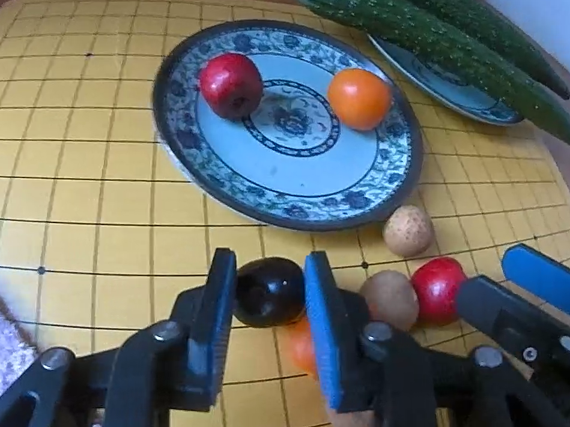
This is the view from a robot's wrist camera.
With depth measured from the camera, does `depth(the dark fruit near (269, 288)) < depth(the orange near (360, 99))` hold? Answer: yes
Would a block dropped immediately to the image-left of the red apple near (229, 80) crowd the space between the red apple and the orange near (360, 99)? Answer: no
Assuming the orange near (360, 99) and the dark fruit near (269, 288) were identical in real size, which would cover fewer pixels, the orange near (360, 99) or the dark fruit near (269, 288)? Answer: the orange
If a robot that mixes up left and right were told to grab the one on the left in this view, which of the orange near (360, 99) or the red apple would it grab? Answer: the orange
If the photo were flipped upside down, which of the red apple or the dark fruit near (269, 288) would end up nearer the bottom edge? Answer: the red apple
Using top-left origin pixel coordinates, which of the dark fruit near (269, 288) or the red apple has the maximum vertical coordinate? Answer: the dark fruit
